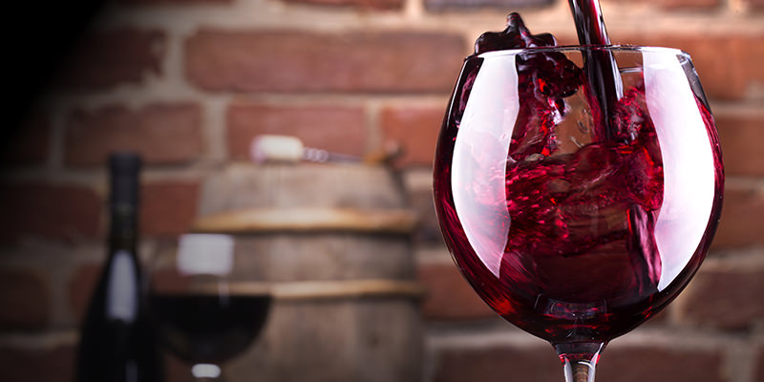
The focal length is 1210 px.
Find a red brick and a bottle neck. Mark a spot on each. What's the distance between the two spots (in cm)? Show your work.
Red brick: at (323, 60), depth ≈ 119.4 cm
Bottle neck: at (122, 228), depth ≈ 101.1 cm
Offset in the image plane ≈ 22.6 cm
Depth offset = 119.4 − 101.1 = 18.3 cm
Distance = √(offset in the image plane² + depth offset²) = √(22.6² + 18.3²) = 29.1 cm
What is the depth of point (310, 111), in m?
1.19
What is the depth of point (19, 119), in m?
1.18
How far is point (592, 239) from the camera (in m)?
0.69
